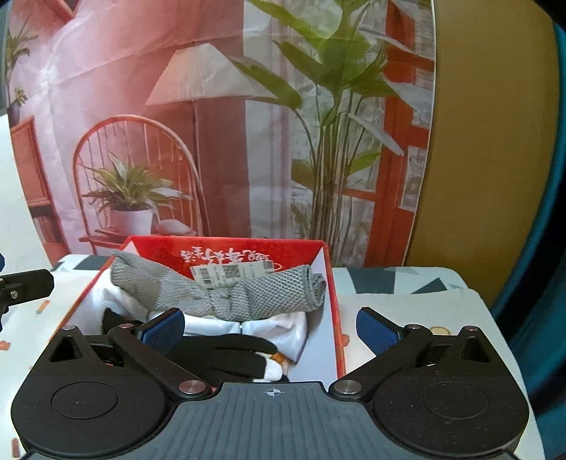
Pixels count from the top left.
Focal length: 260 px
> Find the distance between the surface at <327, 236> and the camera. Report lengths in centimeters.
The surface at <327, 236> sits about 61.9 centimeters away.
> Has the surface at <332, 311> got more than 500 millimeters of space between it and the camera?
no
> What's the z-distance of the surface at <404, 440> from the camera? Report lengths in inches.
I'd say 1.4 inches.
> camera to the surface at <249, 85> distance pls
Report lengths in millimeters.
About 450 millimeters from the camera.
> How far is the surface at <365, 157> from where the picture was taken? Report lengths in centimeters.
Its depth is about 50.3 centimeters.
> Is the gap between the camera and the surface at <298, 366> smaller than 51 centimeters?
yes
